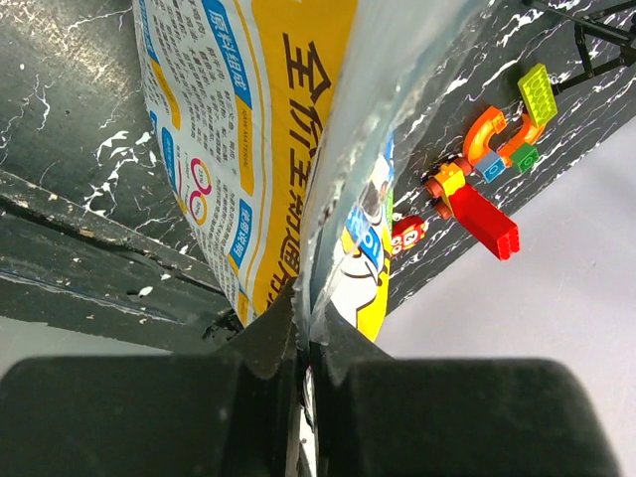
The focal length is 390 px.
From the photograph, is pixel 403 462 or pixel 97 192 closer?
pixel 403 462

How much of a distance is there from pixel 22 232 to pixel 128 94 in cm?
16.3

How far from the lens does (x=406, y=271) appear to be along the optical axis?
706mm

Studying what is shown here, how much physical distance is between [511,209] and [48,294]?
73.3 centimetres

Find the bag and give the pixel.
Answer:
(247, 149)

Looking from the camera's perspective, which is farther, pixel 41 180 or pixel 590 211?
pixel 590 211

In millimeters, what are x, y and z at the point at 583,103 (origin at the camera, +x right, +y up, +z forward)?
(420, 212, 591)

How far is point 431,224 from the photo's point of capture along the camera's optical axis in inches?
24.87

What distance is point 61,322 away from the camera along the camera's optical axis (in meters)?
0.429

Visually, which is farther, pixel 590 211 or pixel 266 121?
pixel 590 211

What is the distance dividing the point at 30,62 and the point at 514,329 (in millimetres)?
756

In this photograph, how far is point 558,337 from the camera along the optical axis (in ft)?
2.151

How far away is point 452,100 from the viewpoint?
18.24 inches

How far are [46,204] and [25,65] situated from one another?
0.121 meters

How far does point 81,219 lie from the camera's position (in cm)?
36.1

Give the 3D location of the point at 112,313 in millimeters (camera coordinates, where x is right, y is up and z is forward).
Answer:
(-233, -84, 454)

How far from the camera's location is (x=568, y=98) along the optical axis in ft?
1.850

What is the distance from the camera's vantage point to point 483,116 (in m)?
0.501
